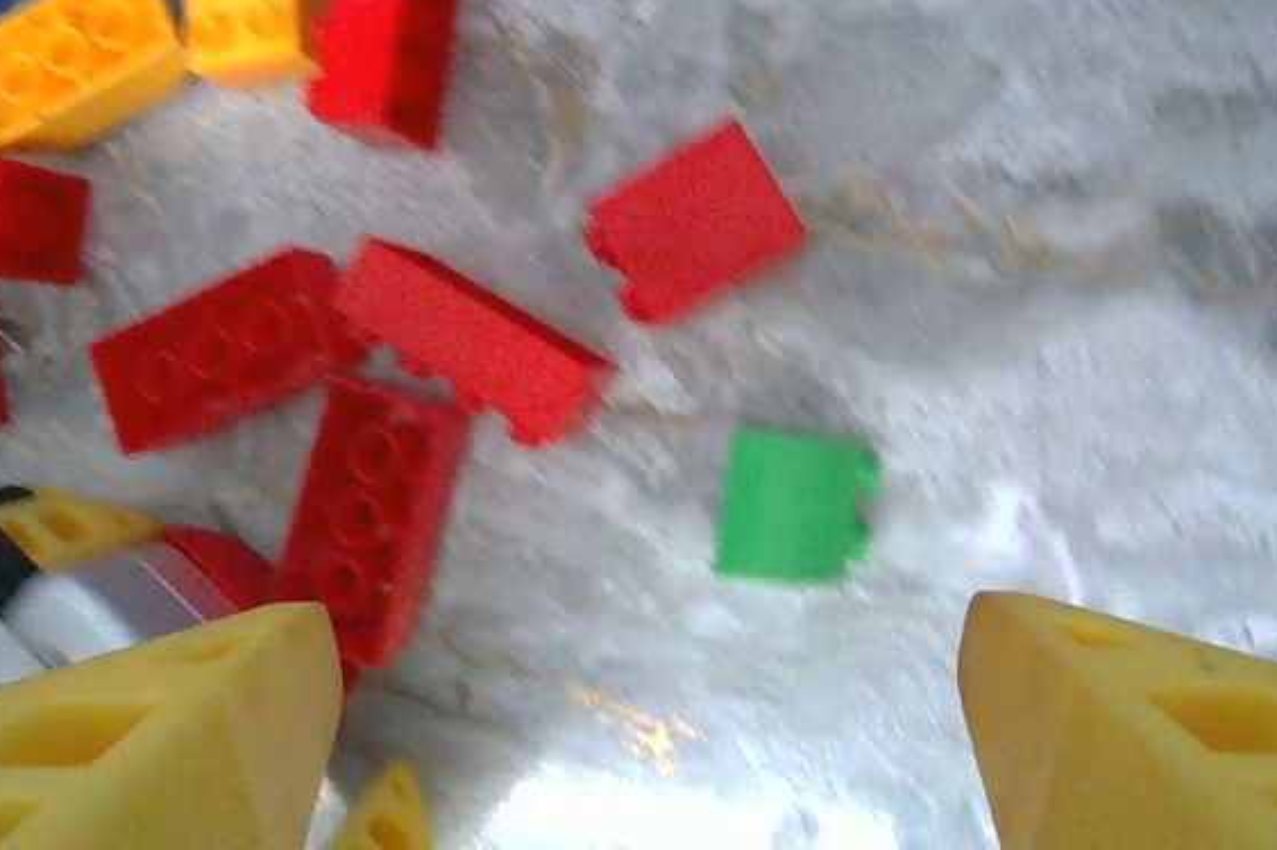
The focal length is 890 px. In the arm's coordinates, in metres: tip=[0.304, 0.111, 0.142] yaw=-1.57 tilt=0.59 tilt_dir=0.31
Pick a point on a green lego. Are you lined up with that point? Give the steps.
Green lego: pixel (790, 527)
Where the gripper would land: (738, 526)
Error right in the image ≈ 0.010 m
Error up in the image ≈ -0.001 m
Image right, in the arm's axes = (cos(yaw), sin(yaw)) = (cos(-1.57), sin(-1.57)) = (0.001, -1.000)
Image up, in the arm's axes = (-sin(yaw), cos(yaw)) = (1.000, 0.001)
Move = error right * image right + error up * image up = 0.010 * (0.001, -1.000) + (-0.001) * (1.000, 0.001) = (-0.001, -0.010) m
New position = tip + move = (0.304, 0.111) + (-0.001, -0.010) = (0.303, 0.101) m
Length of the move = sqrt((-0.001)^2 + (-0.010)^2) = 0.010 m
Lined up (within 0.02 m)? 0.010 < 0.02, so yes
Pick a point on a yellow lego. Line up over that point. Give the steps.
Yellow lego: pixel (75, 62)
Where the gripper would land: (738, 526)
Error right in the image ≈ -0.179 m
Error up in the image ≈ 0.121 m
Image right, in the arm's axes = (cos(yaw), sin(yaw)) = (cos(-1.57), sin(-1.57)) = (0.001, -1.000)
Image up, in the arm's axes = (-sin(yaw), cos(yaw)) = (1.000, 0.001)
Move = error right * image right + error up * image up = -0.179 * (0.001, -1.000) + 0.121 * (1.000, 0.001) = (0.121, 0.179) m
New position = tip + move = (0.304, 0.111) + (0.121, 0.179) = (0.425, 0.290) m
Length of the move = sqrt(0.121^2 + 0.179^2) = 0.216 m
Lined up before the move (within 0.02 m)? 0.216 >= 0.02, so no
